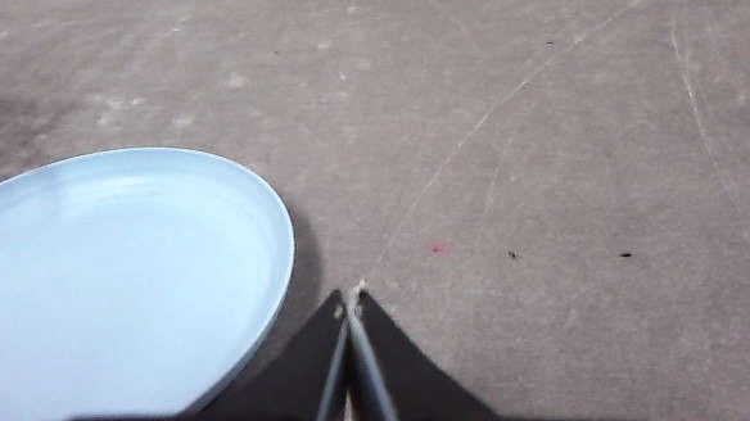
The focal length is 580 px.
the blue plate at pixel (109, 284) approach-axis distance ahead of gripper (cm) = 13.8
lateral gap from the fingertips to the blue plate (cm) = left: 11.9
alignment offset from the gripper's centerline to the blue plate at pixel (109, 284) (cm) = left: 11.9 / down: 7.4
